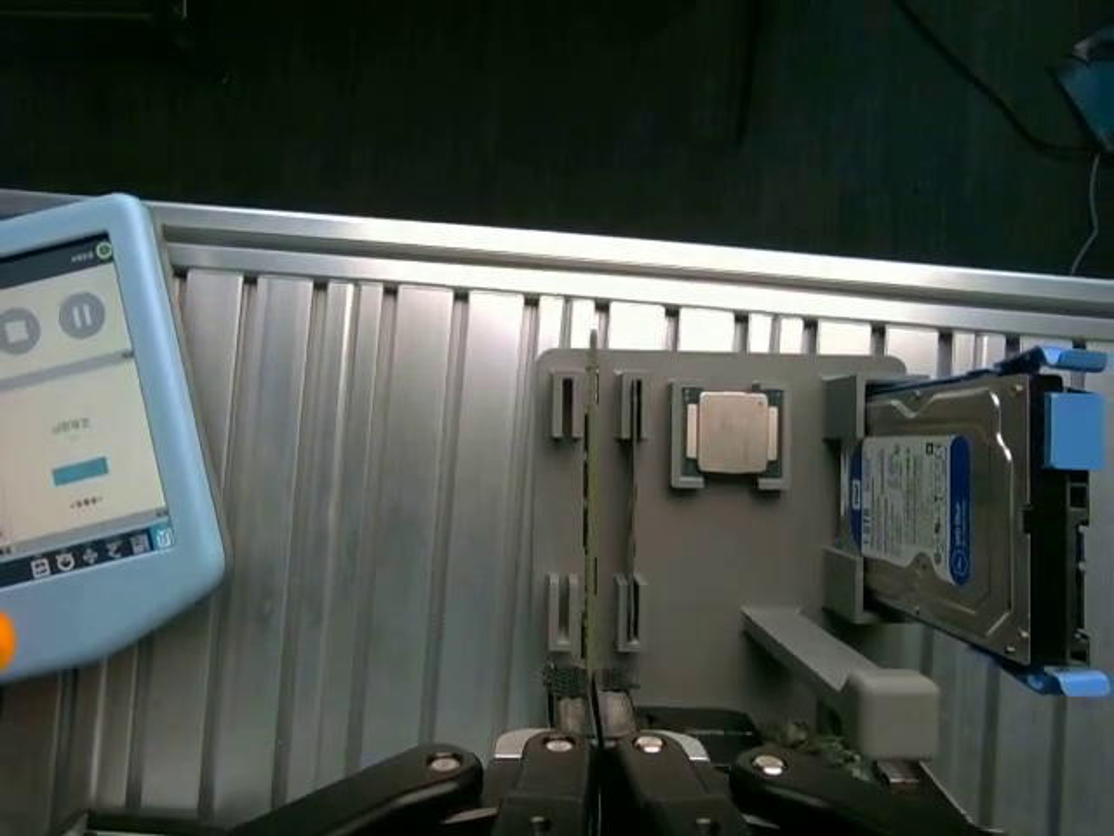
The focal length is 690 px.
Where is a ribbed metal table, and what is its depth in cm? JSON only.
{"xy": [348, 521], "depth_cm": 38.0}
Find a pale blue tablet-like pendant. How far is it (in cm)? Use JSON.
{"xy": [87, 436], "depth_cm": 34.3}
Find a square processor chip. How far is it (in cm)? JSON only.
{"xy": [731, 432], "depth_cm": 36.6}
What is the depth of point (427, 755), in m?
0.099
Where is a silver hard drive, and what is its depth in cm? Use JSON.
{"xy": [933, 516], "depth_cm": 28.6}
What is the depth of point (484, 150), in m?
1.229
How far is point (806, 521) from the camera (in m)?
0.380
